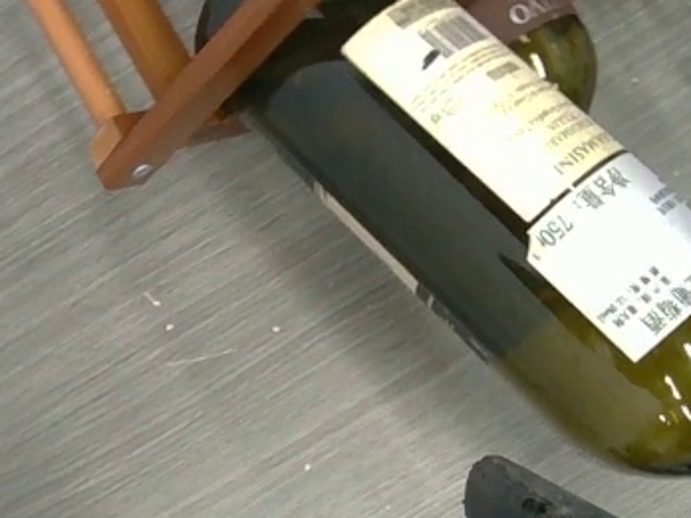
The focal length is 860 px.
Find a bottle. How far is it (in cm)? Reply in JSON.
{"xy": [590, 286], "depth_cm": 23.2}
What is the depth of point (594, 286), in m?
0.232
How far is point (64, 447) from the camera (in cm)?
45.6
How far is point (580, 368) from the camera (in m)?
0.238
